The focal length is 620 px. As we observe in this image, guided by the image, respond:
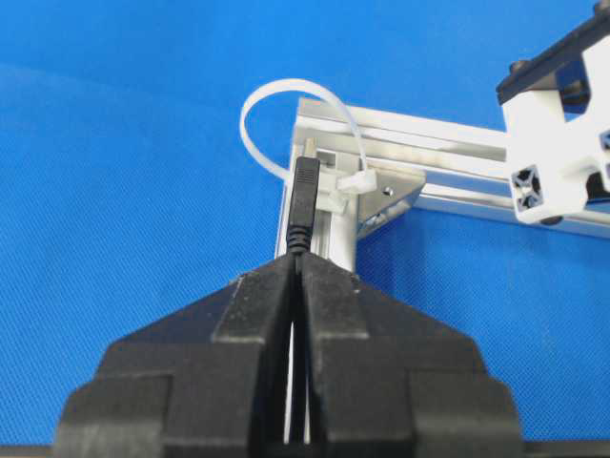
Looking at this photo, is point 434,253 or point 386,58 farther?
point 386,58

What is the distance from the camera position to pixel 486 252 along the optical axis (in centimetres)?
27.6

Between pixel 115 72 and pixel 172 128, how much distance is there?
4.6 centimetres

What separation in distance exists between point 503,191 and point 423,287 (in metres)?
0.06

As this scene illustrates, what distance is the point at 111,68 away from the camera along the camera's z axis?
0.31 metres

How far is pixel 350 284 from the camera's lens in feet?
0.38

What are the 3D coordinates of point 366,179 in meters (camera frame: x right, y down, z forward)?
(0.025, -0.022, 0.239)

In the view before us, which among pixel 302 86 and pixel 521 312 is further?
pixel 521 312

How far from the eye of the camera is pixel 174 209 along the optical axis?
0.870 ft

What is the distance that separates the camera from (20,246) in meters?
0.24

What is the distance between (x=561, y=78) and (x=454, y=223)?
5.72 inches

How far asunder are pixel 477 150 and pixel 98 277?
16.7 centimetres

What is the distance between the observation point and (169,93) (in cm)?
30.2

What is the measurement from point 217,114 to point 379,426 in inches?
9.91

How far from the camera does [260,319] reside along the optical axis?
0.09 m

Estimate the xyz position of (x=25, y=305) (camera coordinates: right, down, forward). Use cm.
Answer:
(-10.3, 2.6, 23.2)

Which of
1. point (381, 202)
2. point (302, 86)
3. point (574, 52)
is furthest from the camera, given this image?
point (381, 202)

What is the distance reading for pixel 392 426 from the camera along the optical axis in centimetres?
6.6

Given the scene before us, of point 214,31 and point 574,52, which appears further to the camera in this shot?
point 214,31

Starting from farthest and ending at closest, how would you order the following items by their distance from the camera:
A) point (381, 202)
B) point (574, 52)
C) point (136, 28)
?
point (136, 28) > point (381, 202) > point (574, 52)

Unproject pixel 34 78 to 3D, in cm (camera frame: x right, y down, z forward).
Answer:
(-12.7, -7.6, 29.6)

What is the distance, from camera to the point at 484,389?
0.07m

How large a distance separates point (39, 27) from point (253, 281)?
0.26m
